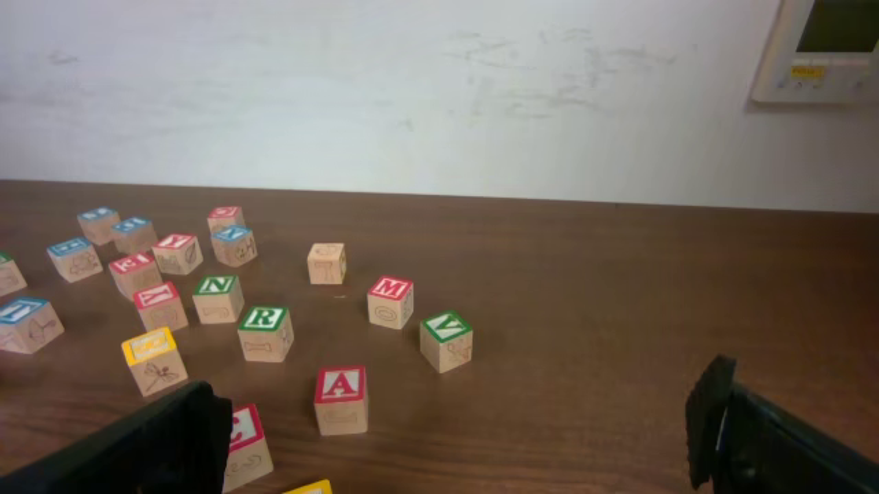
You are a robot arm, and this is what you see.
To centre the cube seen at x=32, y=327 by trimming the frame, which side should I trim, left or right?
right
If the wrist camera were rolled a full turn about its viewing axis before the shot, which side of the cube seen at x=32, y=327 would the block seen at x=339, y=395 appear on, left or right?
right
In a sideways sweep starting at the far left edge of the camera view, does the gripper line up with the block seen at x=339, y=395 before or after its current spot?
before
